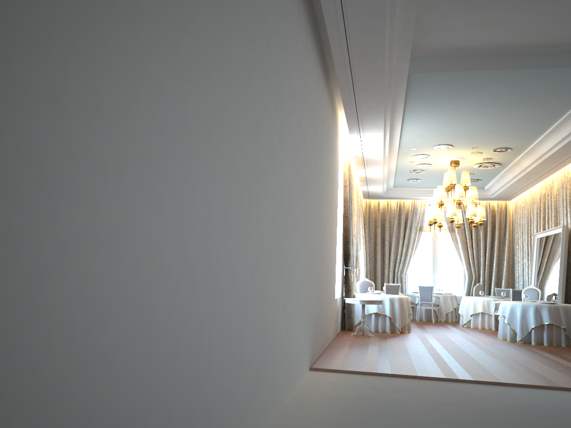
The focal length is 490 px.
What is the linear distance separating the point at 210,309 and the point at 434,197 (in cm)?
1096

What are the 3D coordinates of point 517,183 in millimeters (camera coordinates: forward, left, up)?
(13958, -6540, 858)

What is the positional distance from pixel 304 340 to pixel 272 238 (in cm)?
226

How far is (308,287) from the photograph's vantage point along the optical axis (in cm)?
623

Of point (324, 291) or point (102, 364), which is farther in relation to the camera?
point (324, 291)

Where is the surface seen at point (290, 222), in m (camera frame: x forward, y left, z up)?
(4.93, -0.05, -0.08)

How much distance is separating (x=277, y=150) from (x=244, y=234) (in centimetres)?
122

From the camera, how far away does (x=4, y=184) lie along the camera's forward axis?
119cm

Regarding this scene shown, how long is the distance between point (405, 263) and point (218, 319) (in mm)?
15059

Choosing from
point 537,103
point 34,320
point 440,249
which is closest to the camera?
point 34,320

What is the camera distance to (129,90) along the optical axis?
5.77ft

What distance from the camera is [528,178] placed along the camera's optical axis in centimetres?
1319

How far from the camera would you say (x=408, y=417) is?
4.40m

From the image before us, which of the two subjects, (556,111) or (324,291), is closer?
(324,291)

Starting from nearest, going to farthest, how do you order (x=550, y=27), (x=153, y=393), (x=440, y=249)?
(x=153, y=393)
(x=550, y=27)
(x=440, y=249)

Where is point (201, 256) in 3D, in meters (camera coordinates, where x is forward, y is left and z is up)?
(2.49, 0.43, -0.21)

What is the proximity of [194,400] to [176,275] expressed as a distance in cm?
69

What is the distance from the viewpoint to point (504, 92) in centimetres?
811

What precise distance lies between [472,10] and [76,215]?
20.1 feet

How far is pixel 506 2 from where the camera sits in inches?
235

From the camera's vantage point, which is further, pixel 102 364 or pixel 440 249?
pixel 440 249

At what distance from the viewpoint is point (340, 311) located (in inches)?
443

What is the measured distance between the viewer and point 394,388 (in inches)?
220
